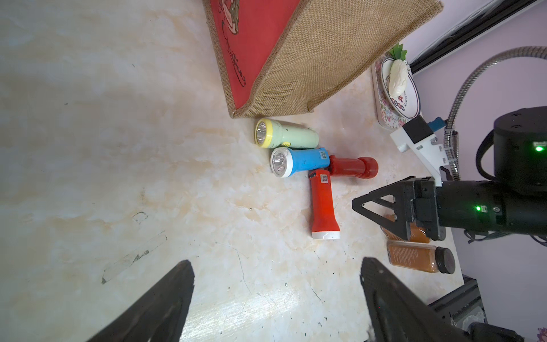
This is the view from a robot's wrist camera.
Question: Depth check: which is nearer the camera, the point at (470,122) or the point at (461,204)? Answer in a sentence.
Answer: In the depth comparison of the point at (470,122) and the point at (461,204), the closer one is the point at (461,204).

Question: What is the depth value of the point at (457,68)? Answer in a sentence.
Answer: The point at (457,68) appears at a camera distance of 68.4 cm.

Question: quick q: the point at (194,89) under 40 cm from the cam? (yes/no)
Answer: yes

